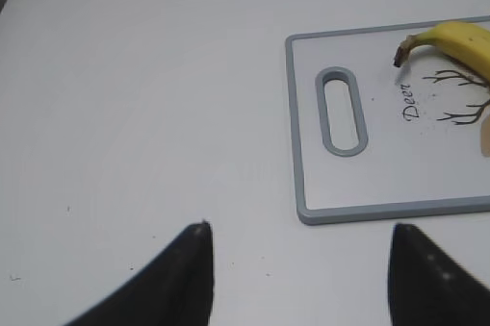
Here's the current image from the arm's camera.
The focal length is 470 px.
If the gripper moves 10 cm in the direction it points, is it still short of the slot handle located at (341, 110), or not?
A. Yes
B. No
A
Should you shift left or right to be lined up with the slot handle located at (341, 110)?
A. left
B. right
B
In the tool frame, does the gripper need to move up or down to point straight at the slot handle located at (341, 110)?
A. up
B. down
B
